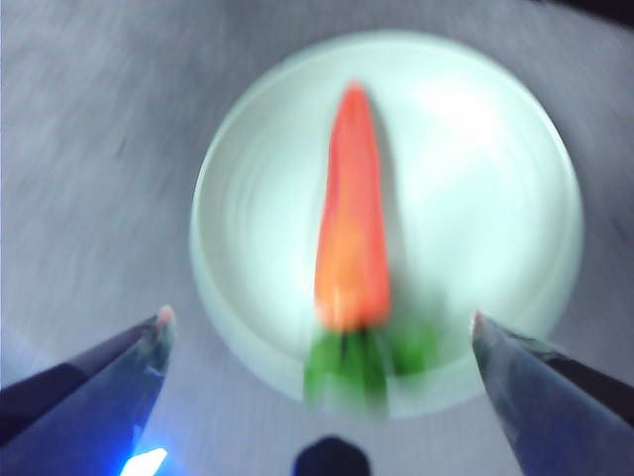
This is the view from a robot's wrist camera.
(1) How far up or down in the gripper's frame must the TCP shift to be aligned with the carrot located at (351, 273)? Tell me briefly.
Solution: Move the gripper 0.8 inches down.
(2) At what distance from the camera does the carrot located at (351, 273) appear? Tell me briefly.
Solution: 8.4 inches.
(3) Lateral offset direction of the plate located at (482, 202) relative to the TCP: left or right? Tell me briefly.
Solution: The answer is right.
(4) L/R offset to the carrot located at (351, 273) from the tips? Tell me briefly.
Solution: Just about 0.5 inches right.
